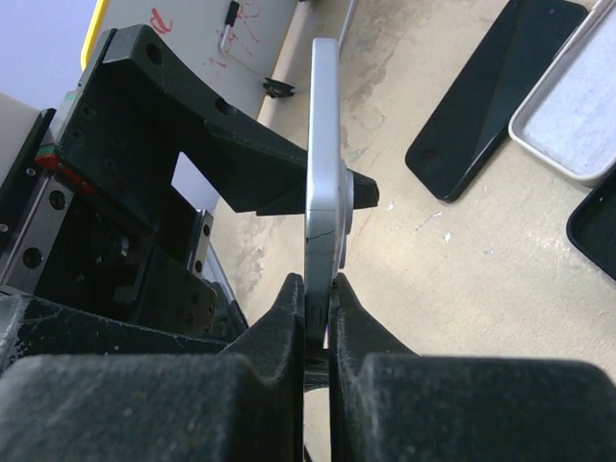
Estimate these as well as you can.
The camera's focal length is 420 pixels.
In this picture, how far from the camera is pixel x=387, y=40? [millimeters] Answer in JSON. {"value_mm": 423}
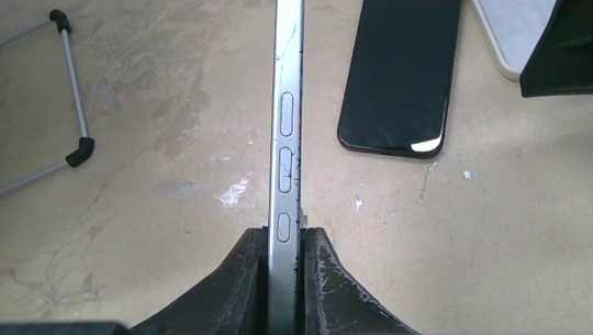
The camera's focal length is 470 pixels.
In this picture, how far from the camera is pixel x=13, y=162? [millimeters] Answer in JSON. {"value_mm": 383}
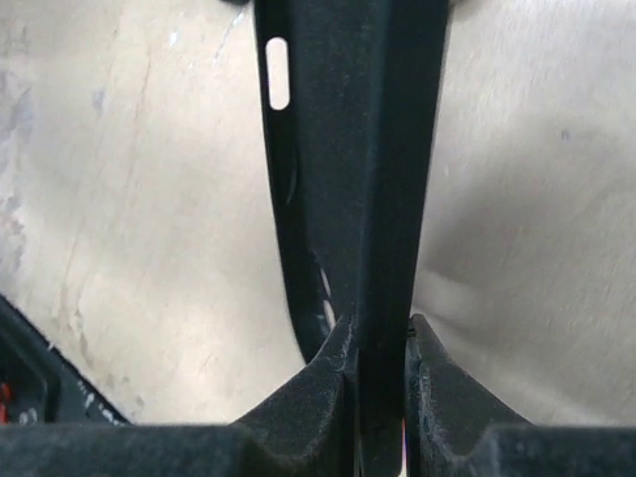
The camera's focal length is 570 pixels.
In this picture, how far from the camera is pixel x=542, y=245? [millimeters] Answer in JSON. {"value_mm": 174}
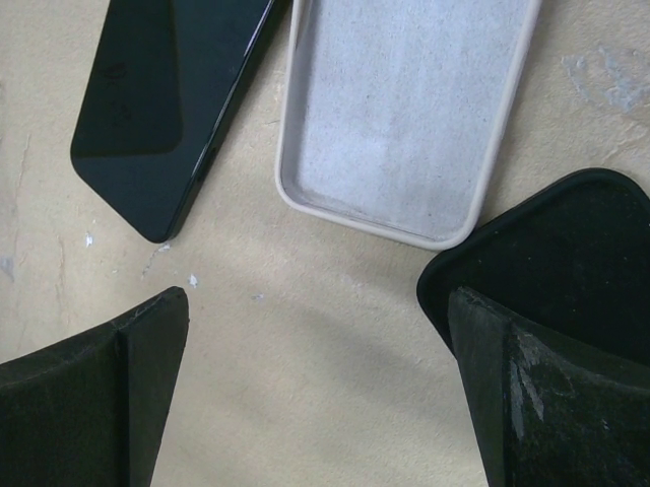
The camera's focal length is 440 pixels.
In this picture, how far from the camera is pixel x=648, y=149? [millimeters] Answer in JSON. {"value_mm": 127}
